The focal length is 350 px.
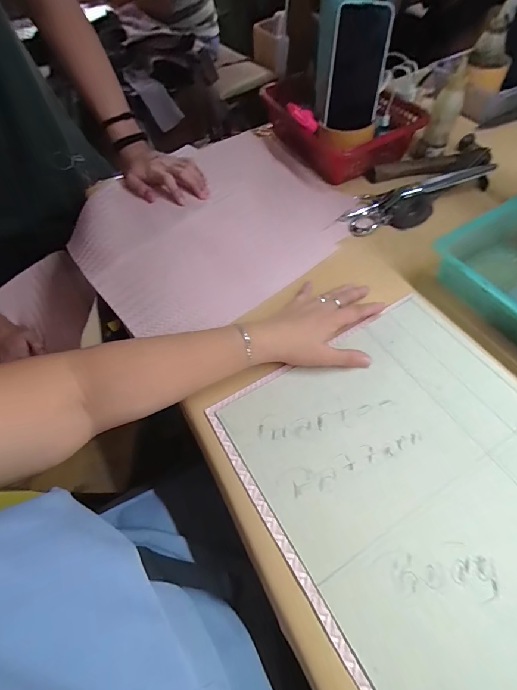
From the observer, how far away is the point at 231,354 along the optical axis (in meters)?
0.378

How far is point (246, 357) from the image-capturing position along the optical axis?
0.384 m

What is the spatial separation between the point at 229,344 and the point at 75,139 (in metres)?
0.518

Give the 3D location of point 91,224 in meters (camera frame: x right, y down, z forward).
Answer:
(-0.278, -0.200, 0.588)

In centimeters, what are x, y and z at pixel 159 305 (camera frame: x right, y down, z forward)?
(-13.1, -5.3, 47.1)

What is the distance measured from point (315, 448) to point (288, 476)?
0.040 m

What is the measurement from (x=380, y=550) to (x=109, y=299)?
431 millimetres

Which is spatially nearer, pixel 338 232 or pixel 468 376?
pixel 468 376

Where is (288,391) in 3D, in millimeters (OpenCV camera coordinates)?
(34, 52, 397)

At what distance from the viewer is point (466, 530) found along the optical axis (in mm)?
319

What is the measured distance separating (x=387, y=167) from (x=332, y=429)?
446 mm

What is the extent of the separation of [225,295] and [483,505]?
37.1 centimetres

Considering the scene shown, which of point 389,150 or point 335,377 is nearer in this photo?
point 335,377

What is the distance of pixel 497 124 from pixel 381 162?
0.263 metres

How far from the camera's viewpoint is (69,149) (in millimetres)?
615

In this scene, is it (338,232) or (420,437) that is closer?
(420,437)

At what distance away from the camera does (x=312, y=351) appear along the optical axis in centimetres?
40.1

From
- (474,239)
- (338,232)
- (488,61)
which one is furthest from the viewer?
(488,61)

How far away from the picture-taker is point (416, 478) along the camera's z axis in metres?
0.345

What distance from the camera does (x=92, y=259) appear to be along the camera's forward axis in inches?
20.79

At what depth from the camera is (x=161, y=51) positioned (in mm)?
938

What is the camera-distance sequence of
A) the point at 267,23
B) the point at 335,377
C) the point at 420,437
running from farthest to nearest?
the point at 267,23 > the point at 335,377 > the point at 420,437

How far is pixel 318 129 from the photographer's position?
55.7 centimetres
